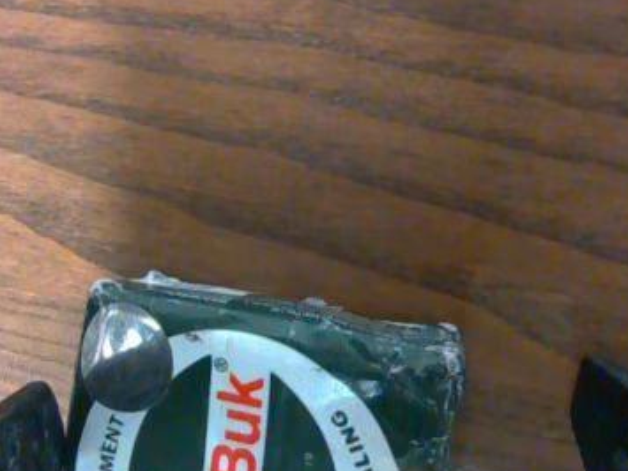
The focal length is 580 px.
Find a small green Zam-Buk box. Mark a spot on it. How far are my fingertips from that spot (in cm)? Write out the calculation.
Where the fingertips would meet: at (303, 425), depth ≈ 9.5 cm
Small green Zam-Buk box: at (292, 440), depth ≈ 8.5 cm
Ahead = object depth - fingertip depth = 8.5 - 9.5 = -1.0 cm
Right of the fingertips ≈ -0.2 cm
Down from the fingertips ≈ -0.1 cm
Total distance = sqrt(ahead^2 + right^2 + down^2) = sqrt((-1.0)^2 + (-0.2)^2 + (-0.1)^2) = 1.0 cm
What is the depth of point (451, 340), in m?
0.08
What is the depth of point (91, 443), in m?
0.09
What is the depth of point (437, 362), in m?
0.08
